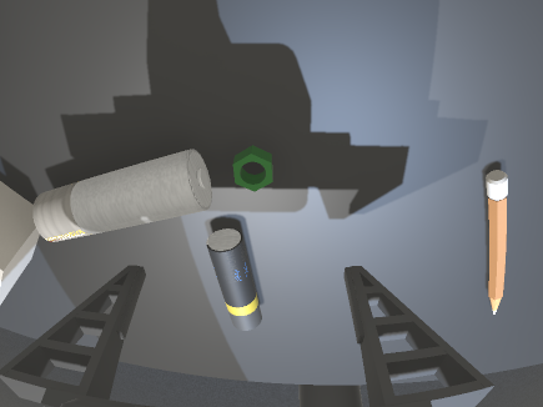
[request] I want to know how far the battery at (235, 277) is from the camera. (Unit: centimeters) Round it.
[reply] 14 cm
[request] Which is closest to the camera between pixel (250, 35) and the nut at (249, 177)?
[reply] pixel (250, 35)
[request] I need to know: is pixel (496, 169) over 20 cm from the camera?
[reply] no
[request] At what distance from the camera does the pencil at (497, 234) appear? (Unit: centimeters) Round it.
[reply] 13 cm
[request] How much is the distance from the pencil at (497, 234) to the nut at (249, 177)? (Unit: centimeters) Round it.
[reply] 11 cm
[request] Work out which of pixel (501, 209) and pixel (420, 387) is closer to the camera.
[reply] pixel (501, 209)
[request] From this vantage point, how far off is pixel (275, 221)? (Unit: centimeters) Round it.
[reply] 14 cm
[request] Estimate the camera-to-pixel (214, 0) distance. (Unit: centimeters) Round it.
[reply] 10 cm
